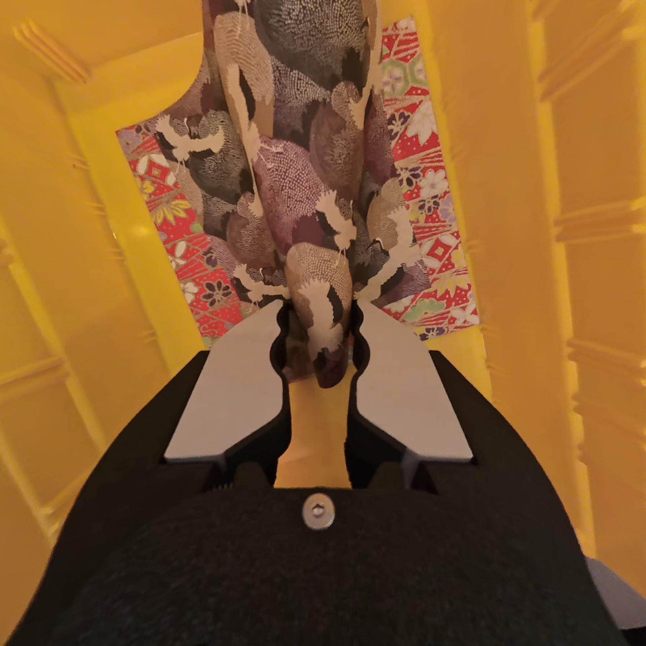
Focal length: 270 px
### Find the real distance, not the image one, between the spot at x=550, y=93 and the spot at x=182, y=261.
Around 166 millimetres

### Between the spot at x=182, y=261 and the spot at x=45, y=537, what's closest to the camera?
The spot at x=45, y=537

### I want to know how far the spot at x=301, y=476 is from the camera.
Around 173 millimetres

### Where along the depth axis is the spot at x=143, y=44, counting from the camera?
Around 127 millimetres

